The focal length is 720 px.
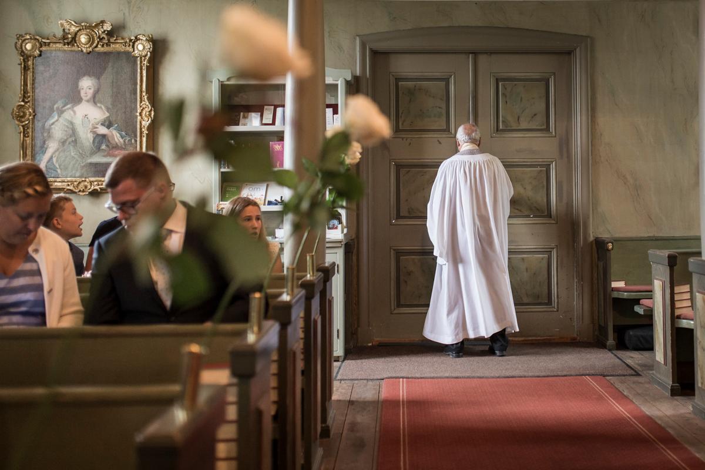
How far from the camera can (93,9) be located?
20.2 ft

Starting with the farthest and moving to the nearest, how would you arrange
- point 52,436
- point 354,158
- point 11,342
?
point 354,158, point 11,342, point 52,436

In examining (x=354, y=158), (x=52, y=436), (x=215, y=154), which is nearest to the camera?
(x=215, y=154)

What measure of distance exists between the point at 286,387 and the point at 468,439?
1472 mm

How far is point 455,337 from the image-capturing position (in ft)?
18.7

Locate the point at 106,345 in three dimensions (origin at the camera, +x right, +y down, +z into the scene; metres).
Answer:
(-0.64, 0.29, 1.86)

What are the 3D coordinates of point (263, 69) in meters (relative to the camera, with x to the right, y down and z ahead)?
(-0.09, -0.17, 0.74)

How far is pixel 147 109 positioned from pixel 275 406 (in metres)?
4.15

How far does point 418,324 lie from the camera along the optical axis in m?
6.42

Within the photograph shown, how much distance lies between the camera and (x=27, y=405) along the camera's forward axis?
145cm

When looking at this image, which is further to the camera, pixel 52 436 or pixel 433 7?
pixel 433 7

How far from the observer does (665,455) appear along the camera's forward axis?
3299 mm

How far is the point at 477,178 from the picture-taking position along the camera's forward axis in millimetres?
5711

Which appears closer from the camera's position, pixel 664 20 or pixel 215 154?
pixel 215 154

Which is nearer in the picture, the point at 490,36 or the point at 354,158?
the point at 354,158

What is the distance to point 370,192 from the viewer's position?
6.41 m

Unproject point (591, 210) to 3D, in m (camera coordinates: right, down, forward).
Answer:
(2.12, -0.22, 6.35)

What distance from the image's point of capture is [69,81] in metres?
6.11

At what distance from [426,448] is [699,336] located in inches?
68.0

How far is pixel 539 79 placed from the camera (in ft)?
21.1

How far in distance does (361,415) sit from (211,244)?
340cm

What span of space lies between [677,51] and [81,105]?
5.22 meters

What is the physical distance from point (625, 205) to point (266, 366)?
528cm
